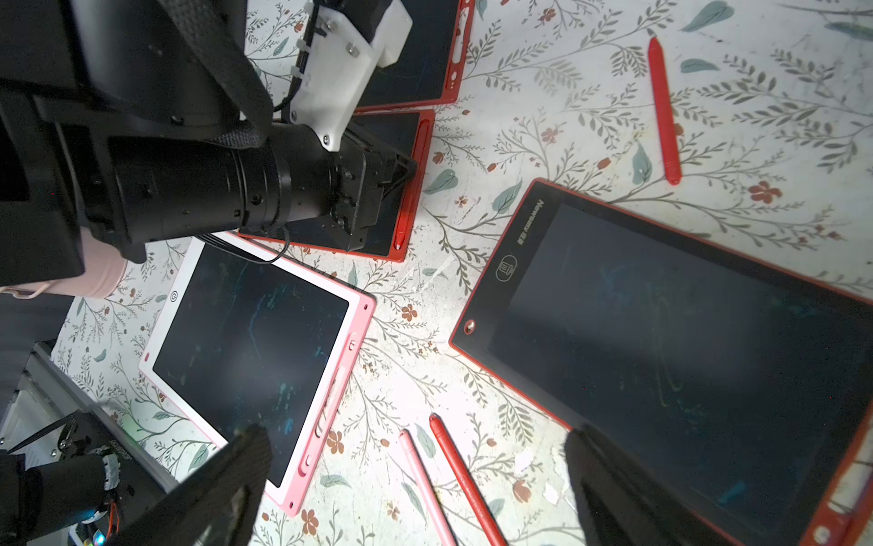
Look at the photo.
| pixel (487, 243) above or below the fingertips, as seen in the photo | Above. |
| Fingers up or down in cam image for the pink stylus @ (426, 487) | Down. |
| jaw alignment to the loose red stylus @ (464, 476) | 2.9 cm right; 13.5 cm down. |
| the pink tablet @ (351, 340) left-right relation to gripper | Left. |
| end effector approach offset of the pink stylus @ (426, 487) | 7.3 cm. |
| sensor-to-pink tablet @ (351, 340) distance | 27.7 cm. |
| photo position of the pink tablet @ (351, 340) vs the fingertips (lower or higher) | Higher. |
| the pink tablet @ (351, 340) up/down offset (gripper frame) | 9.0 cm down. |
